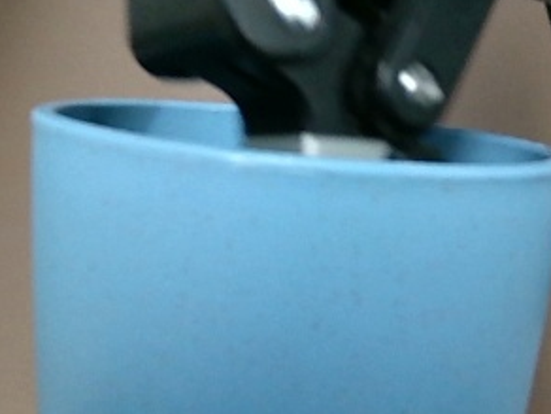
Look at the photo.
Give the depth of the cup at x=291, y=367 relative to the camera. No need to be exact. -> around 88 millimeters
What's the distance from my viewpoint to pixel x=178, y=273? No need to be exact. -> around 87 millimeters
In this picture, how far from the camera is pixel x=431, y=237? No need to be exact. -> around 87 millimeters
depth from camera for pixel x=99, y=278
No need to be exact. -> around 92 millimeters
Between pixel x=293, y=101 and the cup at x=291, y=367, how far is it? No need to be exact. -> around 36 millimeters
